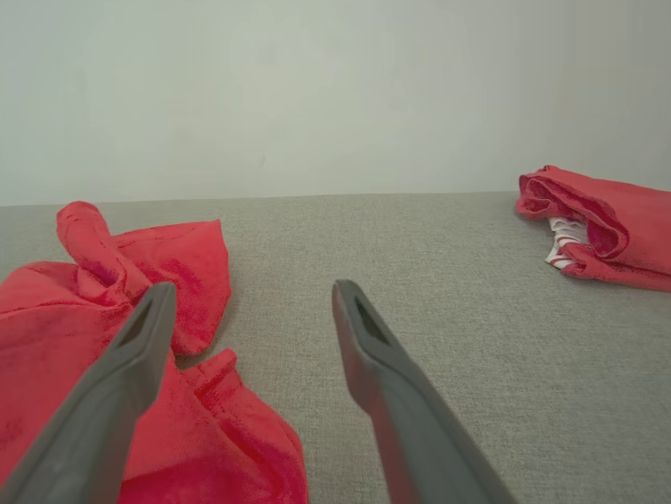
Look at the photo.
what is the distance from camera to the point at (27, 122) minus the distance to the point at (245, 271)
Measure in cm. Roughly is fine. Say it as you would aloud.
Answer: Twenty-eight centimetres.
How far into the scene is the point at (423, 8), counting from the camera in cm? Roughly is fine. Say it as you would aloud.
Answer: Fifty-four centimetres.
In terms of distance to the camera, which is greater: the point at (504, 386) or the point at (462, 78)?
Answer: The point at (462, 78).
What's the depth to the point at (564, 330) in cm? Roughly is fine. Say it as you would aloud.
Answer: Twenty-six centimetres.
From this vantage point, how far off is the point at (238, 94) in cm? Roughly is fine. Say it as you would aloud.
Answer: Fifty-eight centimetres.
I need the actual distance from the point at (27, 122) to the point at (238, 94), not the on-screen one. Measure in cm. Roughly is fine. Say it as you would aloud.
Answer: Thirty-six centimetres.
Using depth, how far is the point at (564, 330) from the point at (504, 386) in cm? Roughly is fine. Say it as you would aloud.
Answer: Seven centimetres.
